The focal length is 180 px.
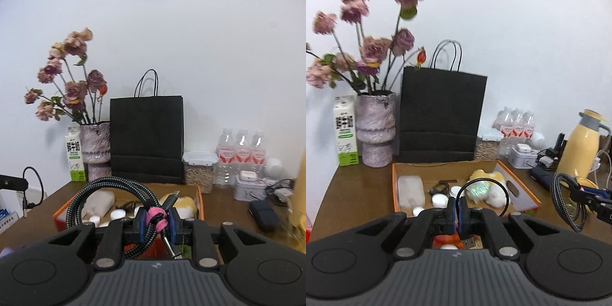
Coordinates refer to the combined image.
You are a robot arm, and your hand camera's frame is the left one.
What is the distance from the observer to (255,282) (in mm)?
37

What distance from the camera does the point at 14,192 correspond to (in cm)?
106.1

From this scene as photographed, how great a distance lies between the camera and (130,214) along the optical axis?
46.2 cm

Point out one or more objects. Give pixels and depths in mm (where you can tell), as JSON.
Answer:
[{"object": "pink strap", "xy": [161, 226], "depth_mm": 122}, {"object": "metal plug", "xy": [169, 245]}, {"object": "coiled braided cable", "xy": [110, 188]}]

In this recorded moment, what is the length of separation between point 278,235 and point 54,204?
26.49 inches

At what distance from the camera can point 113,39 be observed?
61.0cm

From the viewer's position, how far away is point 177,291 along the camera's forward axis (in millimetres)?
39

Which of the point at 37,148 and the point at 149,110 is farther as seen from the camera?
the point at 37,148

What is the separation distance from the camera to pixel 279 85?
50.0 cm

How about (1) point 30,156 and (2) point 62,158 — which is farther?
(1) point 30,156

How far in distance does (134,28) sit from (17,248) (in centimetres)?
83.2

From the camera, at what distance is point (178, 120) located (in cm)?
52.4

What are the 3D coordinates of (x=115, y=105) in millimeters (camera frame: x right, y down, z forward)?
(-128, -165, 578)

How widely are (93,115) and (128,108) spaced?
0.414 feet

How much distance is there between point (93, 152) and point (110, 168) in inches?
4.01

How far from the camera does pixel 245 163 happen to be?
0.56 metres

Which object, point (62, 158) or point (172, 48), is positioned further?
point (62, 158)

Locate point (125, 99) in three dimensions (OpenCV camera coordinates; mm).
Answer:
(-92, -181, 566)
